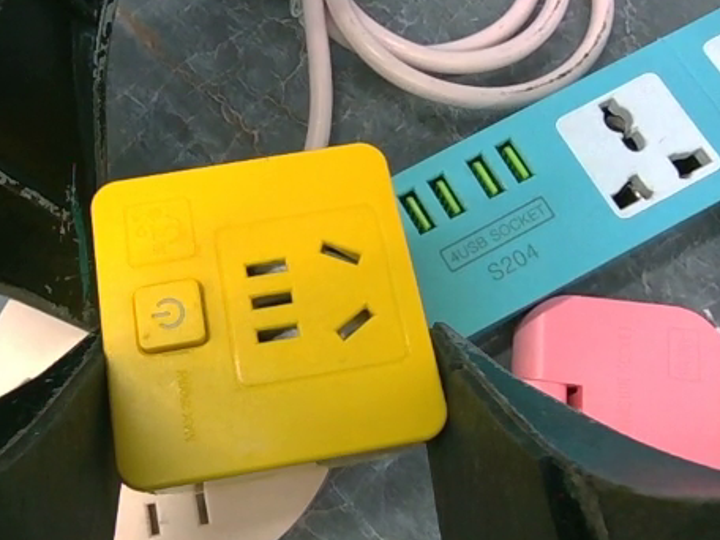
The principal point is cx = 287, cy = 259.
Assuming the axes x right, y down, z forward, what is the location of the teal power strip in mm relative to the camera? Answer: (97, -36, 191)
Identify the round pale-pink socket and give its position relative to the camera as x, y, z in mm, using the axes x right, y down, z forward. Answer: (-18, 70, 176)
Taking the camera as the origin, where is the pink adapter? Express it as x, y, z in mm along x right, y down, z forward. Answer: (95, 30, 186)
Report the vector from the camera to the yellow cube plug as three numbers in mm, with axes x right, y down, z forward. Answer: (-3, 10, 123)
